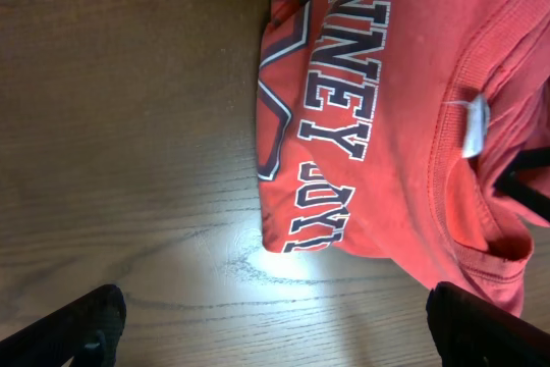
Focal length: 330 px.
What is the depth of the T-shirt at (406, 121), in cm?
19.3
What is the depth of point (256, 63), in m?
0.236
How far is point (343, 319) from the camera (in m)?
0.303
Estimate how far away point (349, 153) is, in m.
0.193
